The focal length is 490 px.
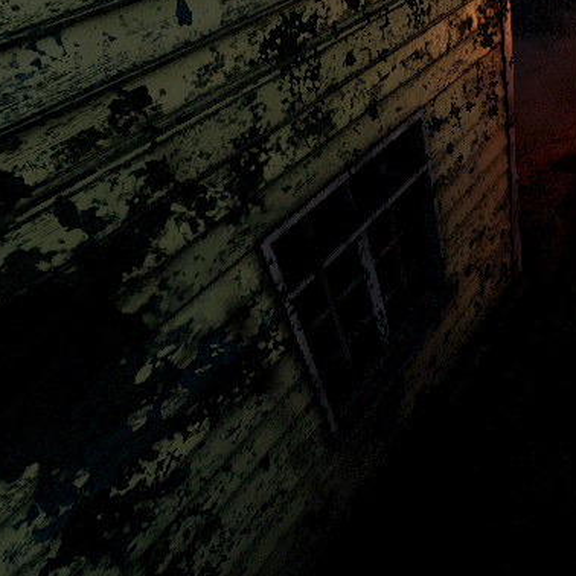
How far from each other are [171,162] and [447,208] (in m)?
2.25

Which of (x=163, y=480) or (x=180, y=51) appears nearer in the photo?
(x=180, y=51)

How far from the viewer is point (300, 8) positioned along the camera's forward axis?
1.94 meters

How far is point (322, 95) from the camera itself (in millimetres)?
2177

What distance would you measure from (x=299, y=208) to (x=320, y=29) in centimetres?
82

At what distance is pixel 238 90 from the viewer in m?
1.84

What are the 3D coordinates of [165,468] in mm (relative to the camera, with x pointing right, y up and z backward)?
(-505, -727, -2190)

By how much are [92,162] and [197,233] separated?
19.5 inches

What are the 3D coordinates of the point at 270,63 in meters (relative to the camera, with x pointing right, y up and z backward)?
(-0.07, 0.94, -1.92)

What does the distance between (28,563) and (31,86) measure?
1587 mm

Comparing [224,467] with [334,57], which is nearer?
[334,57]

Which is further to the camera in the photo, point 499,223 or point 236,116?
point 499,223

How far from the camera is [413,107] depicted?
107 inches

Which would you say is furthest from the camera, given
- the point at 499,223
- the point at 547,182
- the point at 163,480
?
the point at 547,182

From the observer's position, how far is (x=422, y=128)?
2.80 m

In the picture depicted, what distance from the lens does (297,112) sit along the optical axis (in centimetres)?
211

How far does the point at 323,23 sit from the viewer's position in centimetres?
206

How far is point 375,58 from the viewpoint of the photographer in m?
2.35

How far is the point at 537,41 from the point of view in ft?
39.0

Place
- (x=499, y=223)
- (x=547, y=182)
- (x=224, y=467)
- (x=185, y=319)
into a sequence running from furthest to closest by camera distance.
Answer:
(x=547, y=182) > (x=499, y=223) > (x=224, y=467) > (x=185, y=319)

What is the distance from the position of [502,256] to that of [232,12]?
3.51 m

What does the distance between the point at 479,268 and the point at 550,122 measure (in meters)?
6.48

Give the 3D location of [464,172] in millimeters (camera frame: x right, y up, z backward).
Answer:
(1286, 846, -3429)
